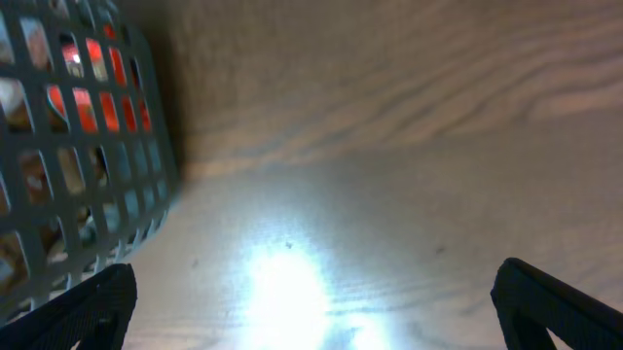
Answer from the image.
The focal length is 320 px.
Measured from the camera, the point at column 296, row 83 sits behind the point at column 18, row 145 by 14.8 cm.
Measured from the camera, the point at column 457, row 328 sits behind the point at column 155, row 214 by 5.1 cm.
Measured from the camera, the point at column 310, row 265 sits behind the point at column 57, row 23 by 13.7 cm.
The range from the camera to the point at column 341, row 78 is 28.9 cm.
Going straight from the point at column 18, row 145 to the point at column 57, row 23 covers 8.7 cm.
